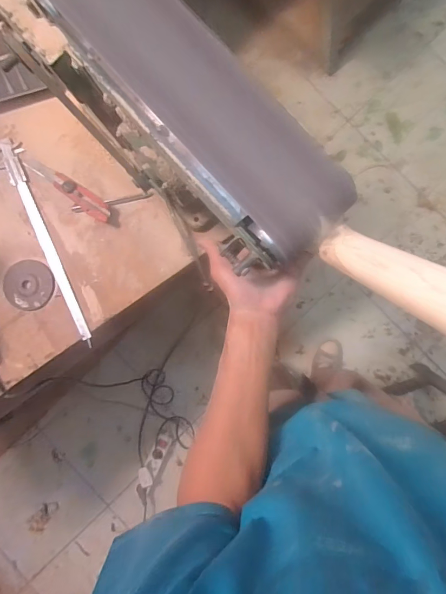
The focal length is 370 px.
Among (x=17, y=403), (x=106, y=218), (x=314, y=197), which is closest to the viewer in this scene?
(x=314, y=197)

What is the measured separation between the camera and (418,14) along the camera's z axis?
4.305ft

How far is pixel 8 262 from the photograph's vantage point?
65.8 centimetres

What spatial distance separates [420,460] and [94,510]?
1.379 metres

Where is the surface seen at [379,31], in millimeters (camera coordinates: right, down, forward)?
(575, -976, 1318)

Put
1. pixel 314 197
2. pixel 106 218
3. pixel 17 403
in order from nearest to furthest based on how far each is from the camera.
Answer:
pixel 314 197 < pixel 106 218 < pixel 17 403

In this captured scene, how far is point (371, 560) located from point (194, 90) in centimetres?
41.9

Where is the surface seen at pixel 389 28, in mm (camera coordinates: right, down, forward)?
(612, -985, 1319)

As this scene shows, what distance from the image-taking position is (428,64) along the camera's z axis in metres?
1.316

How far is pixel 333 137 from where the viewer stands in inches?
52.61

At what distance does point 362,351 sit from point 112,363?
888mm

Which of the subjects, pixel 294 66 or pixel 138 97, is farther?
pixel 294 66

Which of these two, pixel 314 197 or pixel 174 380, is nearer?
pixel 314 197

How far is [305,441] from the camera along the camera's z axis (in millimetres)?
428

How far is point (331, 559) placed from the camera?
22.2 centimetres

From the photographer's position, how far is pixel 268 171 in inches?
14.56

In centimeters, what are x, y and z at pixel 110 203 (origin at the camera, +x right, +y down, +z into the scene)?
(-20.0, -16.6, 65.6)

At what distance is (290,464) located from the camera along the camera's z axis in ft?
1.306

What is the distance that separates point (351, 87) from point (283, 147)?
1222mm

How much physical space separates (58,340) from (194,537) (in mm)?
457

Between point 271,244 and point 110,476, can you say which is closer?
point 271,244

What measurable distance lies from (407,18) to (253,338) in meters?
1.528

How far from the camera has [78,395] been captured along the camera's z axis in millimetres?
1299
